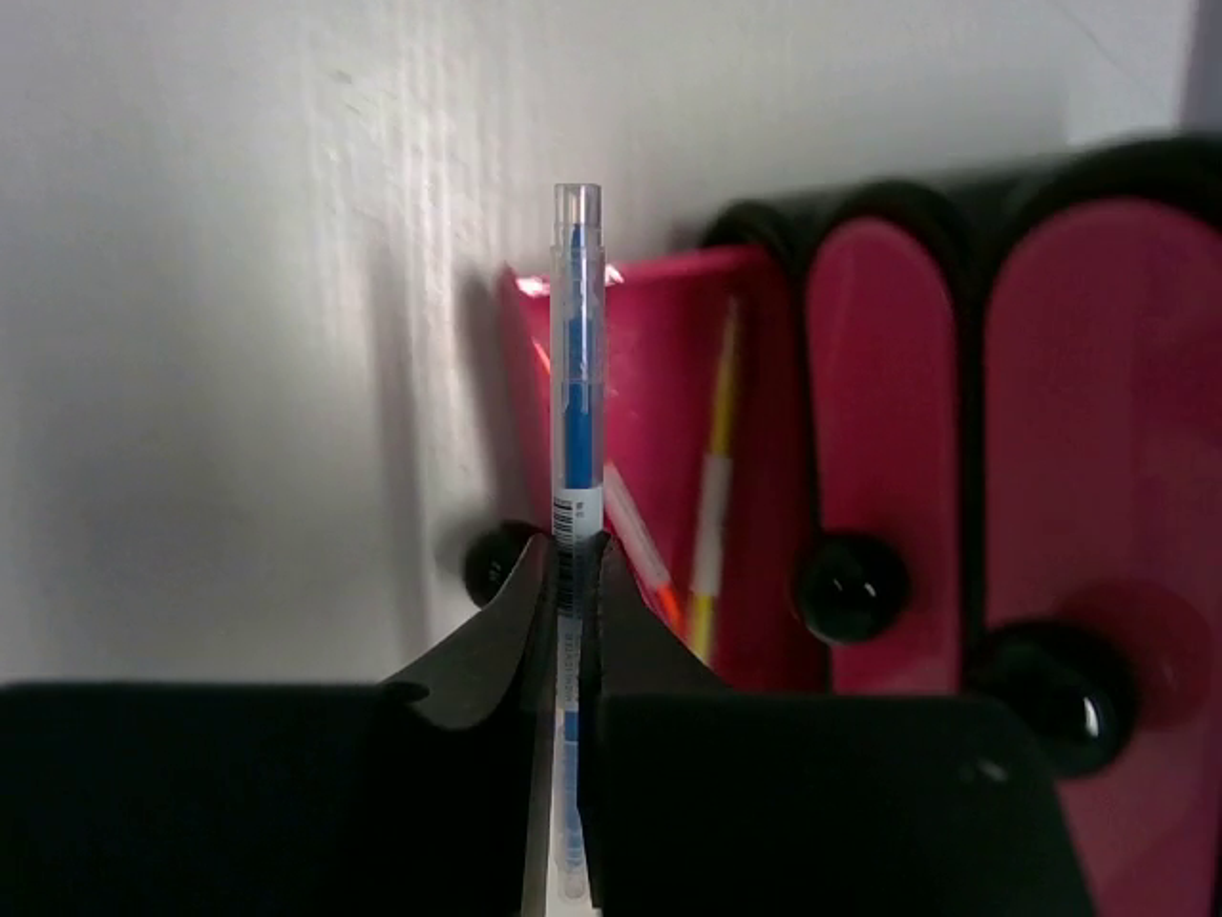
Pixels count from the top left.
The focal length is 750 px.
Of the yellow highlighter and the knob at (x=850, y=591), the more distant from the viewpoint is the yellow highlighter.
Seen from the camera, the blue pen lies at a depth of 12.6 cm.
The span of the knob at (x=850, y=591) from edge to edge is 2.6 cm.
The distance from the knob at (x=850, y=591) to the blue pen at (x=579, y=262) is 11.0 cm.
